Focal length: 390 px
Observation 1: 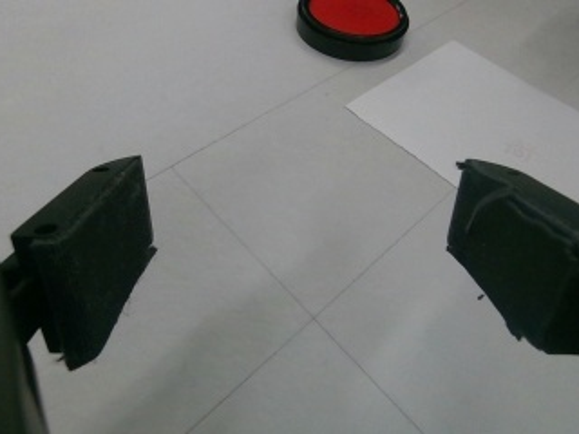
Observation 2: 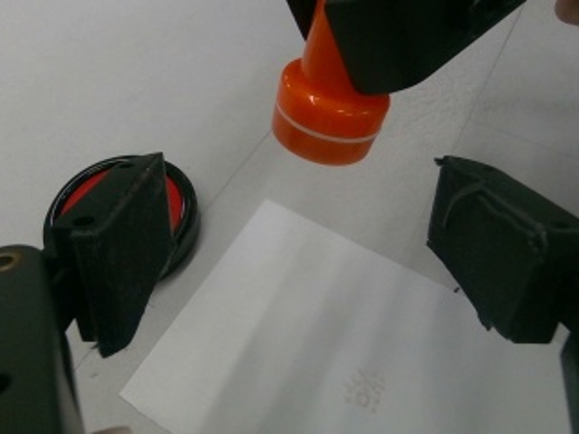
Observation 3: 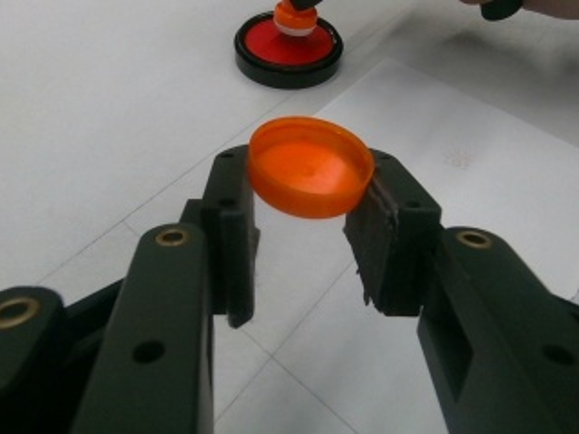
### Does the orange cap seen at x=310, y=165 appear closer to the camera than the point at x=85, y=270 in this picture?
yes

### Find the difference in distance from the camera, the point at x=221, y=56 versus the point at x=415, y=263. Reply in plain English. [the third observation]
About 16.8 cm.

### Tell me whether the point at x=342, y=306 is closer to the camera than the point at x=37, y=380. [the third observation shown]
no

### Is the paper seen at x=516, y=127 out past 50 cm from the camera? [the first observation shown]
no

